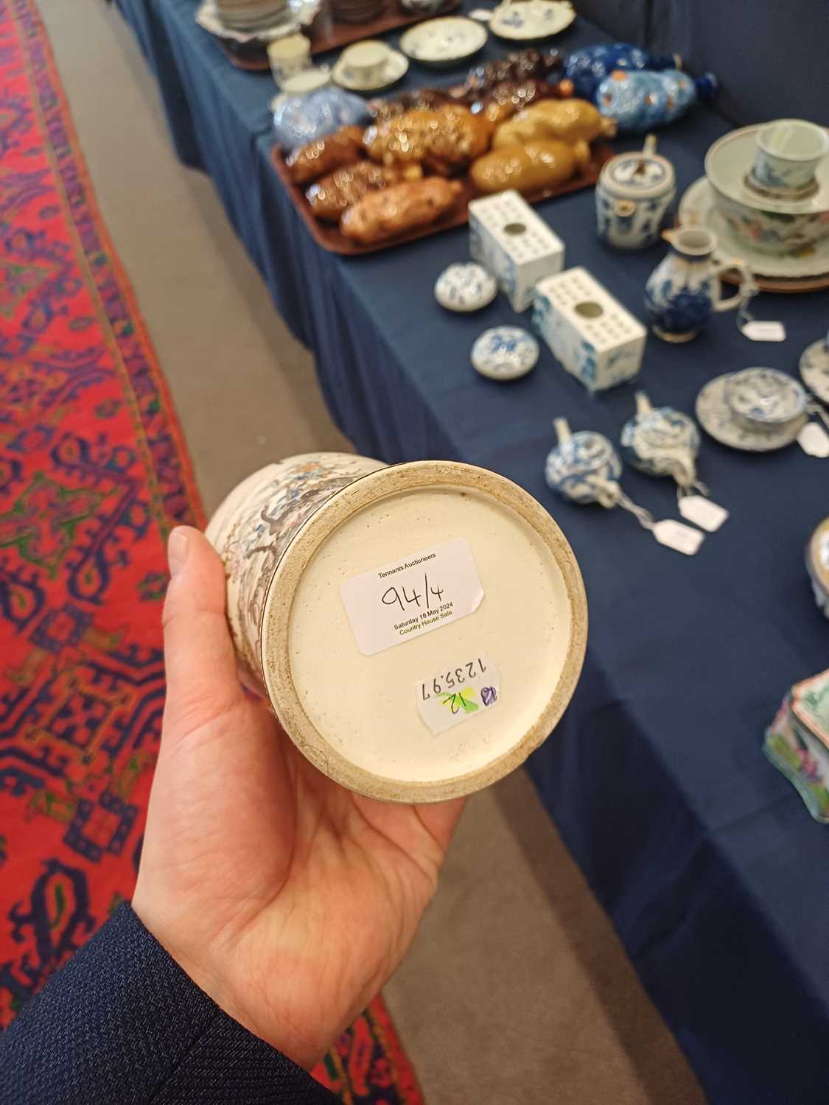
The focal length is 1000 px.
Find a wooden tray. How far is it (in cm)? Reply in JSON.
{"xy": [446, 222], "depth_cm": 125.5}
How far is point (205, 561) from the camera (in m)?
0.794
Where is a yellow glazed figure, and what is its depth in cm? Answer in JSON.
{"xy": [555, 123], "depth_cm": 125.7}
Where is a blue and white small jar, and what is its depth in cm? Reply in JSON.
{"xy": [634, 198], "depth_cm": 111.4}
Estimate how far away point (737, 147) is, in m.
1.121
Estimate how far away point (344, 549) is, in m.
0.674
